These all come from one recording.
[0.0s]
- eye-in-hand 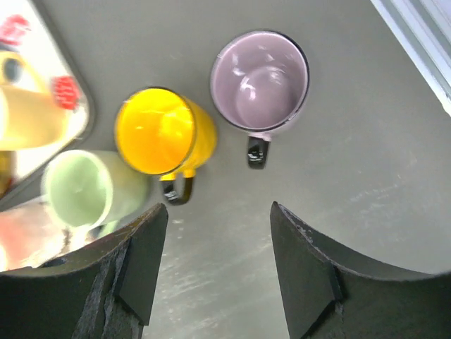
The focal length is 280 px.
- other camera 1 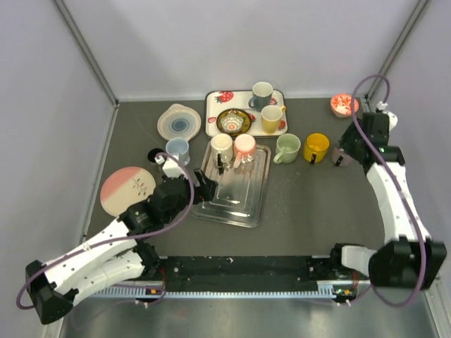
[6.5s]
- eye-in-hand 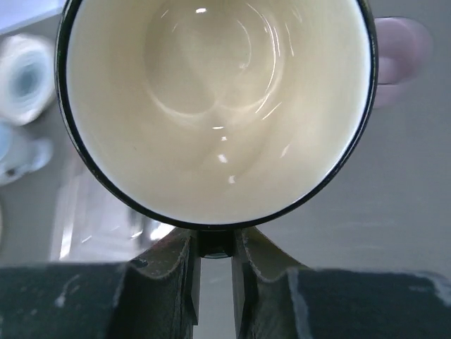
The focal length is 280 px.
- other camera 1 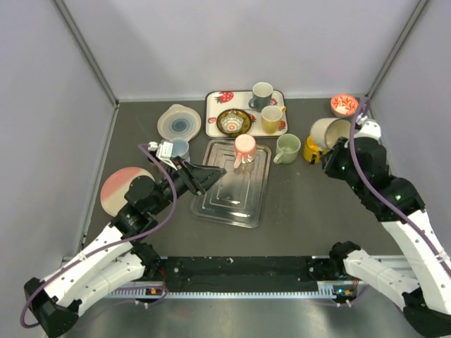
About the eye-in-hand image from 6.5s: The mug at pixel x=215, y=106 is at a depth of 13.1 cm.
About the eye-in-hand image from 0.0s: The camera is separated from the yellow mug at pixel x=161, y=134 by 35.8 cm.
